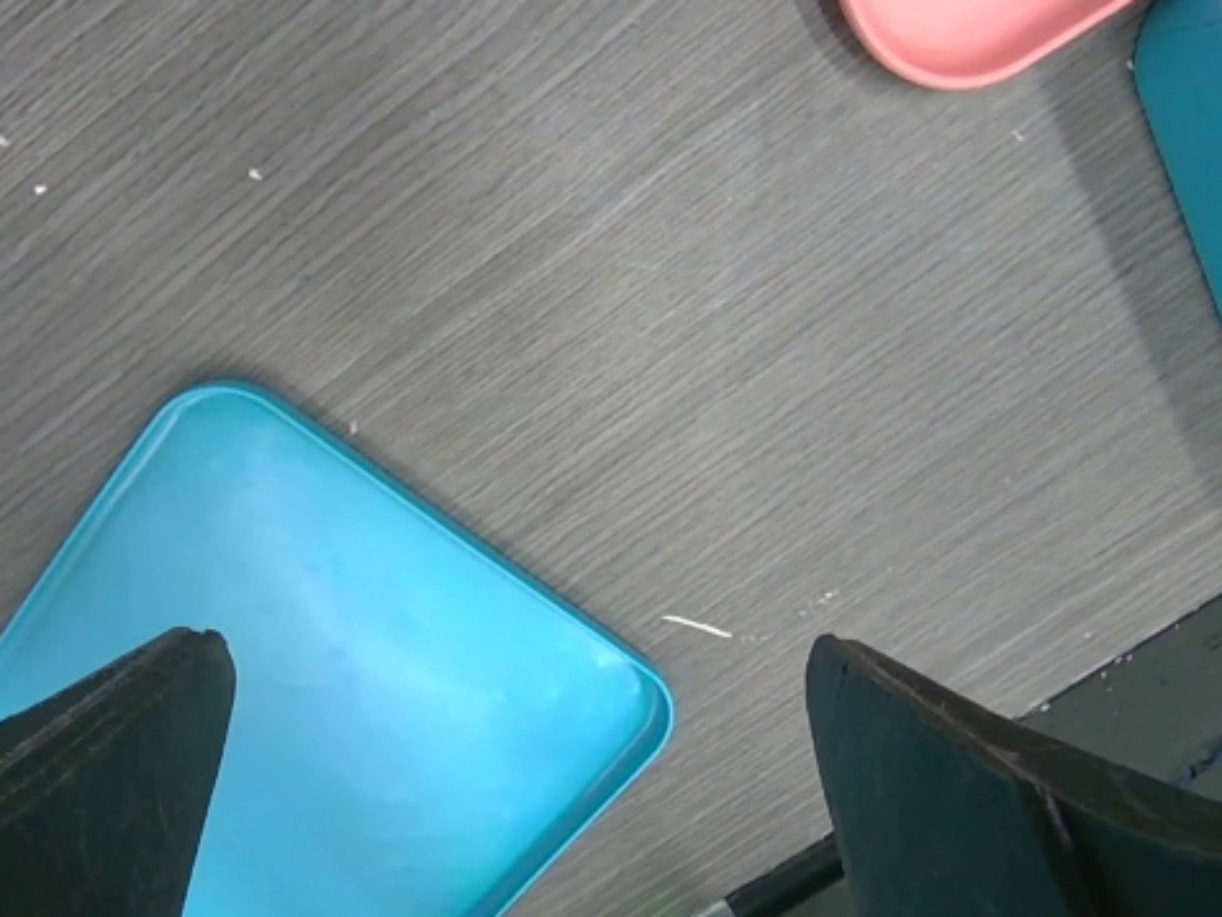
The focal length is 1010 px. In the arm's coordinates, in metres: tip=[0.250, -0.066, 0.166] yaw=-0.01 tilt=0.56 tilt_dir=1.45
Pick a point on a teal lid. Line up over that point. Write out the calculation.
Teal lid: pixel (335, 728)
Going straight down, the gripper lands at: (484, 422)
Gap right in the picture ≈ -0.049 m
Gap up in the picture ≈ -0.099 m
Picture right, in the arm's axes = (cos(yaw), sin(yaw)) = (cos(-0.01), sin(-0.01)) = (1.000, -0.010)
Picture up, in the arm's axes = (-sin(yaw), cos(yaw)) = (0.010, 1.000)
Move = gap right × picture right + gap up × picture up = -0.049 × (1.000, -0.010) + (-0.099) × (0.010, 1.000) = (-0.050, -0.099) m
Goal = tip + move = (0.250, -0.066) + (-0.050, -0.099) = (0.200, -0.165) m
Distance to move = √((-0.050)² + (-0.099)²) = 0.111 m
Lined up before the move (within 0.02 m)? 0.111 ≥ 0.02, so no
